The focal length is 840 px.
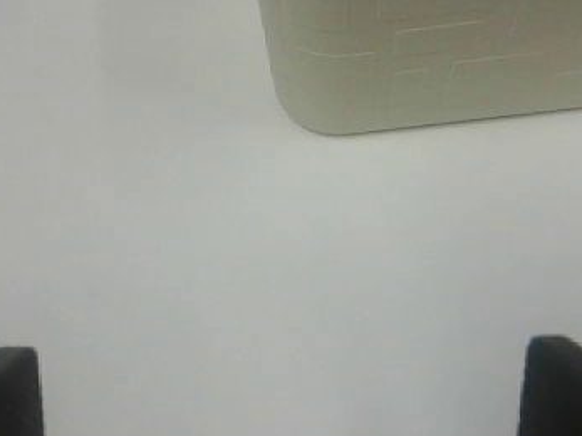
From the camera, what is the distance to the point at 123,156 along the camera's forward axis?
375 millimetres

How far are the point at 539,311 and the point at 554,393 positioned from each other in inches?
8.91

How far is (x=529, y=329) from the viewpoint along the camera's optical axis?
322 millimetres

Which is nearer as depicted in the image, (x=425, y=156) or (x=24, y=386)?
(x=24, y=386)

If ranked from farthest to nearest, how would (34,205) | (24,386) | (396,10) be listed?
(34,205)
(396,10)
(24,386)

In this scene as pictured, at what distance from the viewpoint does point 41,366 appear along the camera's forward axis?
31.9 centimetres

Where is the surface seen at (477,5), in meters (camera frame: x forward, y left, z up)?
(0.303, -0.067, 0.077)

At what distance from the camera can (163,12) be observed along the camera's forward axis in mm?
426

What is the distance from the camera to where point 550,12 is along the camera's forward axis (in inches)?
12.24

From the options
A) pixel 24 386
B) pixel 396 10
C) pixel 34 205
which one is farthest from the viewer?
pixel 34 205

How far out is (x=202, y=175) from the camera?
36.8 centimetres

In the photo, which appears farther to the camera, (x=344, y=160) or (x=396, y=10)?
(x=344, y=160)

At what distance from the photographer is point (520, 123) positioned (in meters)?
0.377

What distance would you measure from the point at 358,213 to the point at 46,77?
6.62 inches

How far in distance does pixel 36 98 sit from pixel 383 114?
16.5cm

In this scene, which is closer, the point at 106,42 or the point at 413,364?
the point at 413,364

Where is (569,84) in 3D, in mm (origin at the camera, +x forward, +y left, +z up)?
(356, -117, 56)

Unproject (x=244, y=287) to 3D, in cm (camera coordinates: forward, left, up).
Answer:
(33.6, 1.9, -2.8)

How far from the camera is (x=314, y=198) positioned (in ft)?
1.178

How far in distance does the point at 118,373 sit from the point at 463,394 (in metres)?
0.128

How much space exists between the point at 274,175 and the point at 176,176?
0.141ft

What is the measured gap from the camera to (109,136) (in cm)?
38.2
